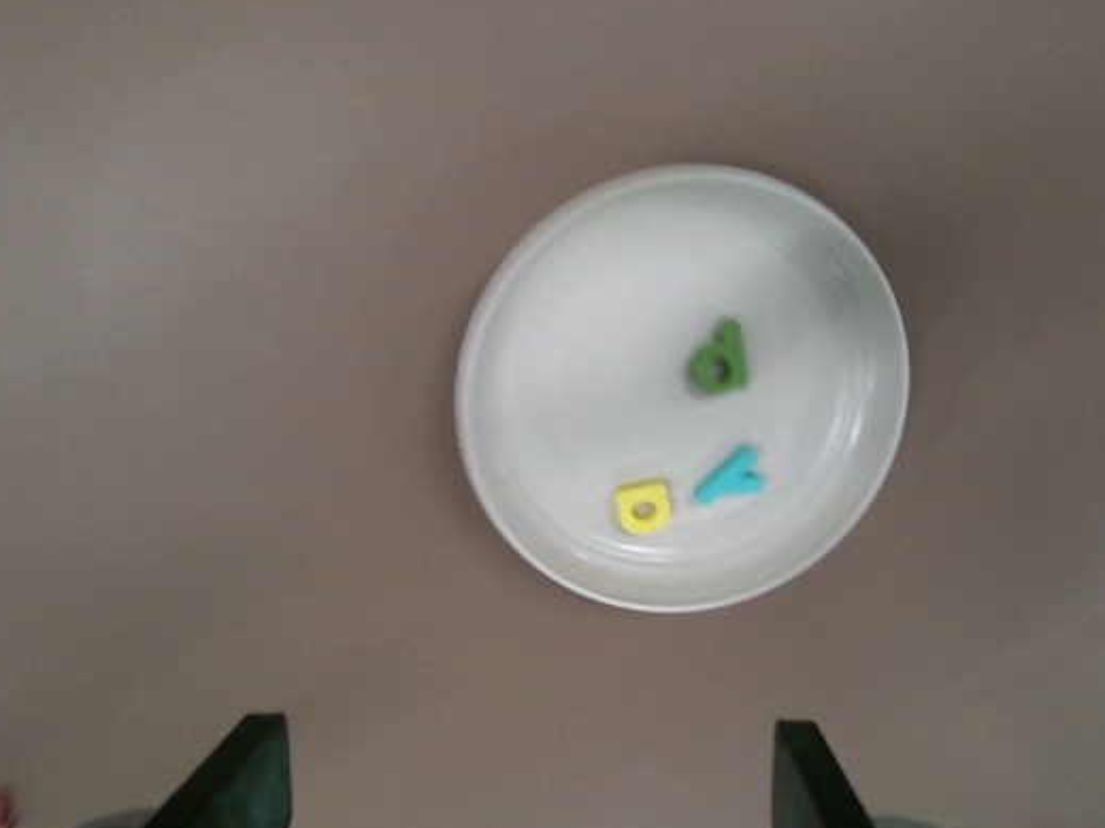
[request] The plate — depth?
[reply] ~373 millimetres
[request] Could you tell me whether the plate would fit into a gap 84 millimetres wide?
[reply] Nope
